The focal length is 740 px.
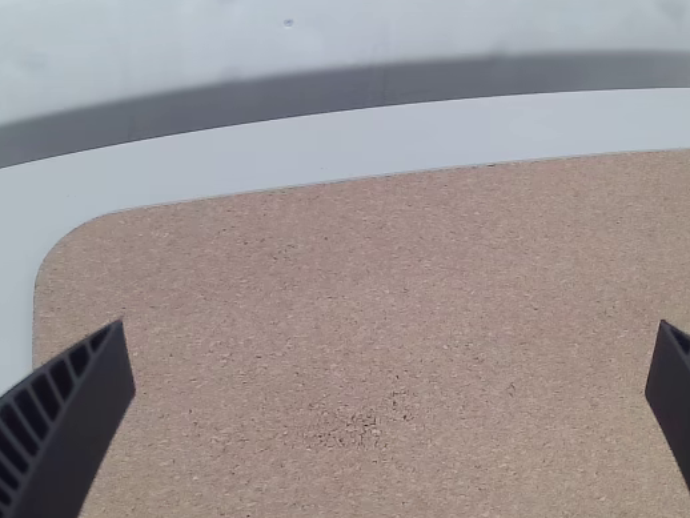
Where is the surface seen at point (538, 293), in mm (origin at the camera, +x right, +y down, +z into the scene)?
(83, 15, 309)

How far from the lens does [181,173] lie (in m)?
0.341

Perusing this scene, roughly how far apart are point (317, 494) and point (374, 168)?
16.0cm

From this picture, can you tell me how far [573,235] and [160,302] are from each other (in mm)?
188

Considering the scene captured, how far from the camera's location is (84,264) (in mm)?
309

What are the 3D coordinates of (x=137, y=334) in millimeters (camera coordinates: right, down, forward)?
(-86, 31, 290)

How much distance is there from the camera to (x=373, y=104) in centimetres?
73.0

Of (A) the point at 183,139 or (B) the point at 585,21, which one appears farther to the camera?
(B) the point at 585,21

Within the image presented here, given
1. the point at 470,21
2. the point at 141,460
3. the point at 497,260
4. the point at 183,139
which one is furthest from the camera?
the point at 470,21

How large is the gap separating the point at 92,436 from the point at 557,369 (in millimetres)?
220

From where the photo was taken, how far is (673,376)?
0.115 metres

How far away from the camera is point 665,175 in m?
0.355

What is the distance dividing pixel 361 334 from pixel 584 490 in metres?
0.109

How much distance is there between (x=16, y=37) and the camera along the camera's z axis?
22.28 inches

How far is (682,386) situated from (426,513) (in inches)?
6.35

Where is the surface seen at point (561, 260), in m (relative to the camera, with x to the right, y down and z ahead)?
(0.097, 0.000, 0.320)

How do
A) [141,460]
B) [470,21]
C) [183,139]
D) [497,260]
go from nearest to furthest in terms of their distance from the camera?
[141,460] → [497,260] → [183,139] → [470,21]

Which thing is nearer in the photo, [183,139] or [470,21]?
[183,139]

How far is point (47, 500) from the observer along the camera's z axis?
90 mm

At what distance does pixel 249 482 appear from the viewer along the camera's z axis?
257 millimetres

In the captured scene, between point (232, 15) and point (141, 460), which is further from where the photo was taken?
point (232, 15)

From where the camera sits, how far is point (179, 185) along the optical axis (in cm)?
33.7
